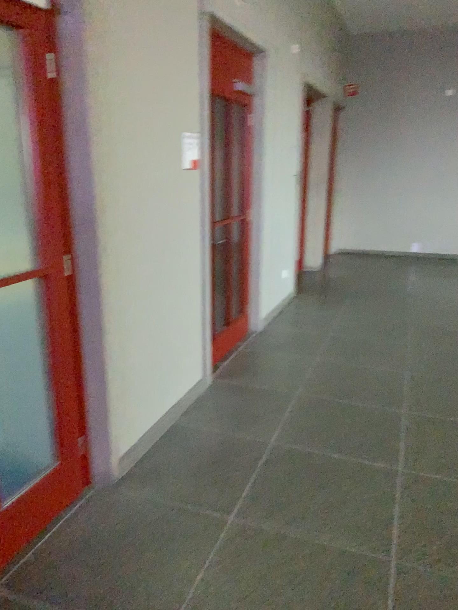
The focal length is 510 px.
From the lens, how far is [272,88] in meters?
4.71

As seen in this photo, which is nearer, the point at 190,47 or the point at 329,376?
the point at 190,47

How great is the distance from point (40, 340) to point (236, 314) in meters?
2.59

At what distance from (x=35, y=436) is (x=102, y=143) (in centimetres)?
130

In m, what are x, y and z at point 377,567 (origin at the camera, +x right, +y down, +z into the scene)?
(0.58, 1.06, 1.99)

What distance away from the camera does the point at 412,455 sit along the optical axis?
2758 millimetres

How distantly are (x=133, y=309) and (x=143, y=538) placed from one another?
1.10 meters

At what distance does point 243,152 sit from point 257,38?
98cm

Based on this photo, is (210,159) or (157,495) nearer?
(157,495)

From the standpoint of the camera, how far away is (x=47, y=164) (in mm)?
1992

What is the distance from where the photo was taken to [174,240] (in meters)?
3.07

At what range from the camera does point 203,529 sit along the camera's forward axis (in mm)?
2188

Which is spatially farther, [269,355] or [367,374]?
[269,355]

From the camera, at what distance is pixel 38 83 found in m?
1.90

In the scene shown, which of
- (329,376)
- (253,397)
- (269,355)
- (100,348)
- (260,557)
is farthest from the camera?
(269,355)

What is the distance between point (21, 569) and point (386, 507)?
5.17ft

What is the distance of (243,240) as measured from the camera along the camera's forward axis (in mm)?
4480

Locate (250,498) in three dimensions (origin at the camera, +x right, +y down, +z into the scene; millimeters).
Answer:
(106, 946, 2396)

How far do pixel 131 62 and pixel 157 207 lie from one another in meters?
0.74

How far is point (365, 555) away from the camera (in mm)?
2047

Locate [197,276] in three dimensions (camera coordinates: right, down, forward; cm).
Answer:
(-20, -15, 345)

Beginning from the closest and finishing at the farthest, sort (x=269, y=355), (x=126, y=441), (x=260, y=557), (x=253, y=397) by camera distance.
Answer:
(x=260, y=557), (x=126, y=441), (x=253, y=397), (x=269, y=355)

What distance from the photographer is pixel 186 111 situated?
307 centimetres
